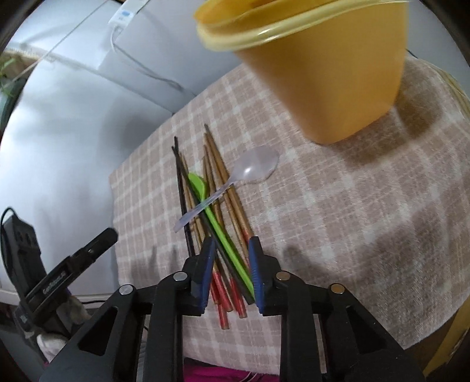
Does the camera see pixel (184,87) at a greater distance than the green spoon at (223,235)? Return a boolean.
True
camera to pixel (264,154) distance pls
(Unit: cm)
~19.4cm.
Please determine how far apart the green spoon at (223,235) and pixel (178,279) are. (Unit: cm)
~12.7cm.
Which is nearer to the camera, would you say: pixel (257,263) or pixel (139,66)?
Pixel (257,263).
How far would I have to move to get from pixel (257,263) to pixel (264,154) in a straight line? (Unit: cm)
~13.6cm.
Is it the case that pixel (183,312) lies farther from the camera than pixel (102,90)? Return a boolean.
False
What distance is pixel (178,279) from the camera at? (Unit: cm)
~7.2cm.
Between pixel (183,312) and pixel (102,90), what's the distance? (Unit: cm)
~52.9cm.
